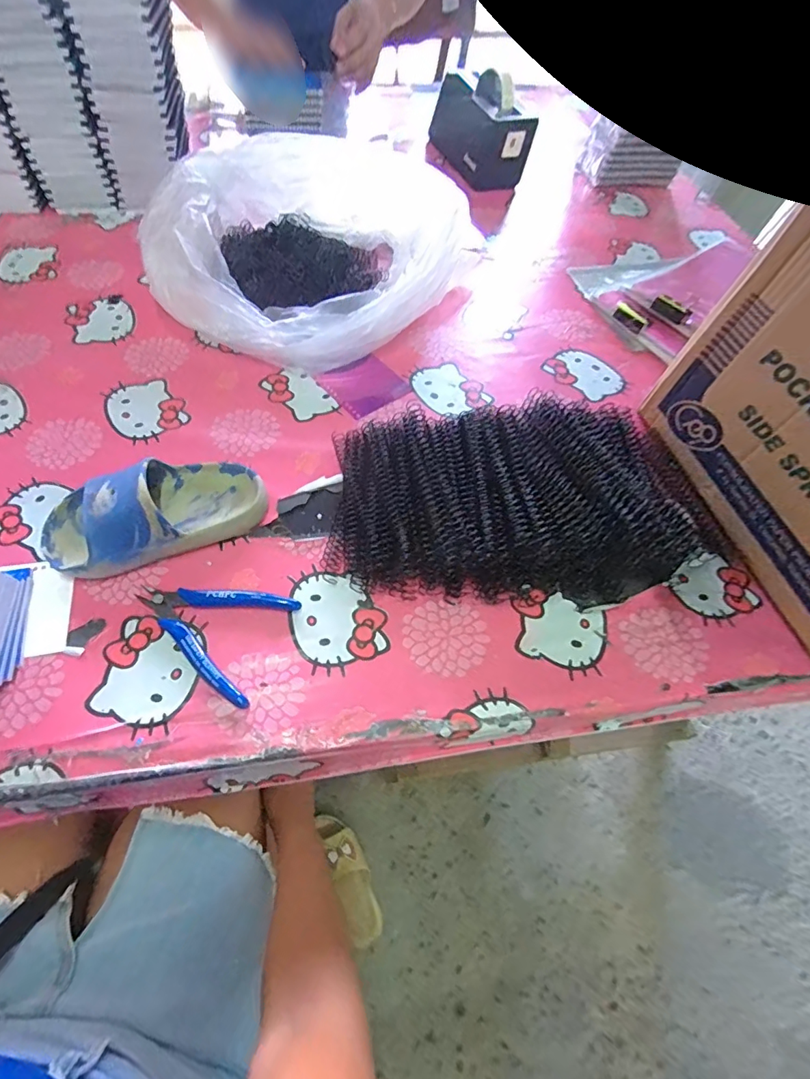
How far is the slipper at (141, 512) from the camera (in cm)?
39.6
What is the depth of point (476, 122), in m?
0.726
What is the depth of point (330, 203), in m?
0.506
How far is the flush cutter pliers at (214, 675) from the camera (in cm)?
36.9
